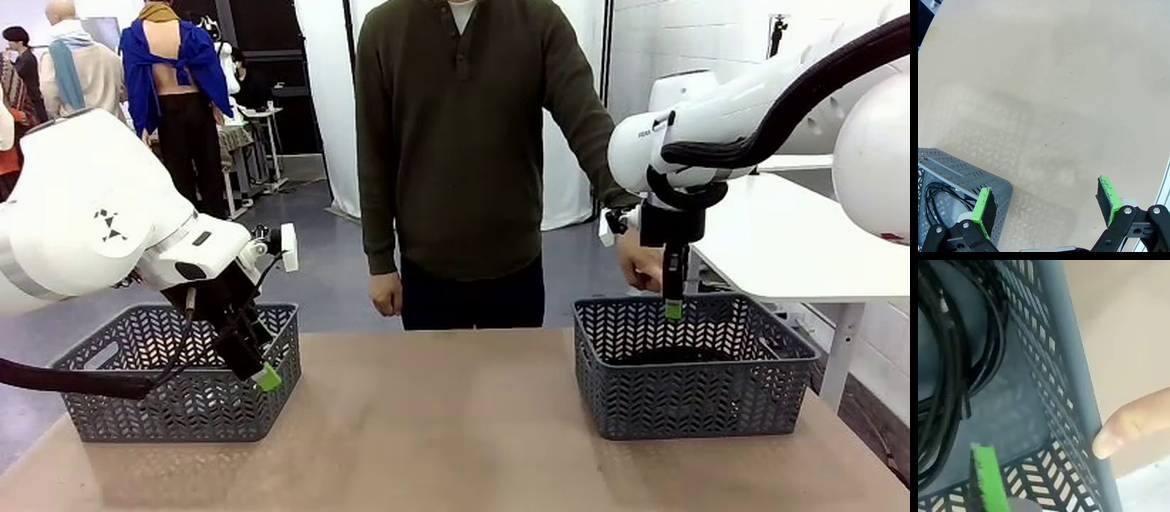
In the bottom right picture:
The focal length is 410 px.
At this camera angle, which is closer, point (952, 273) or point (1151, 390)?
point (952, 273)

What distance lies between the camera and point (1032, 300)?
0.184 m

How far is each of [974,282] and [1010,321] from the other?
0.139ft

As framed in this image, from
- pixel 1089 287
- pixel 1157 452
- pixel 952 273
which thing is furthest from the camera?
pixel 1157 452

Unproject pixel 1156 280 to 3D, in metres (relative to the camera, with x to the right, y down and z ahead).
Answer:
(0.088, -0.081, 0.302)

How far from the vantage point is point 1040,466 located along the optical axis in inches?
13.02

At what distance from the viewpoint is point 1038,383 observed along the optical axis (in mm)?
297

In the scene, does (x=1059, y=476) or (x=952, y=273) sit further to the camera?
(x=1059, y=476)

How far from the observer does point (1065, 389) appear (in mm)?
196

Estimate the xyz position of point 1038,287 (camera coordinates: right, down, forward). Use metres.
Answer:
(-0.002, -0.040, 0.163)

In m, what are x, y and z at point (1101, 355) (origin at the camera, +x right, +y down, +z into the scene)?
(0.046, -0.024, 0.322)

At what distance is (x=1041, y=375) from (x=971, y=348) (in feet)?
0.188

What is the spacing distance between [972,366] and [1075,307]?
85 mm

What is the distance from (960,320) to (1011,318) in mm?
35

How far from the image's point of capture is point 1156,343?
0.332m

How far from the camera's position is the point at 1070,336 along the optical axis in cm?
16.2

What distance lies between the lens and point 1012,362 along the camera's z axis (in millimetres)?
297

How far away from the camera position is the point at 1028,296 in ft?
0.632

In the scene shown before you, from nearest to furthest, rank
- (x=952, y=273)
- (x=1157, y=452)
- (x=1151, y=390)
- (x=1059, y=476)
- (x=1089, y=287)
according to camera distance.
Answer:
1. (x=952, y=273)
2. (x=1089, y=287)
3. (x=1059, y=476)
4. (x=1151, y=390)
5. (x=1157, y=452)

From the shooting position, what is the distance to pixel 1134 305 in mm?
307

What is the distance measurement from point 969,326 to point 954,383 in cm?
4.1

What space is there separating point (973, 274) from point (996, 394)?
0.326 ft
